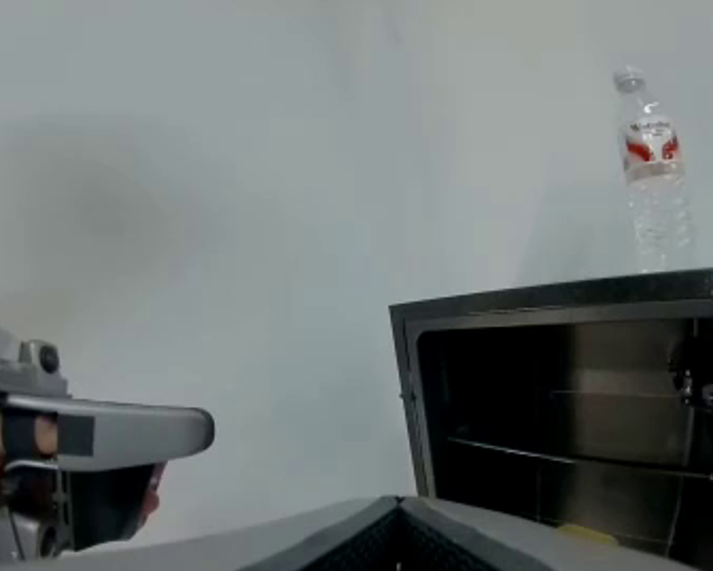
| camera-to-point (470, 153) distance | 66.0 cm |
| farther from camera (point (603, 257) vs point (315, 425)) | Point (315, 425) |
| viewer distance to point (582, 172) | 48.8 cm |
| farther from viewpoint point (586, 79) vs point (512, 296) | Point (586, 79) |
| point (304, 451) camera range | 61.4 cm |
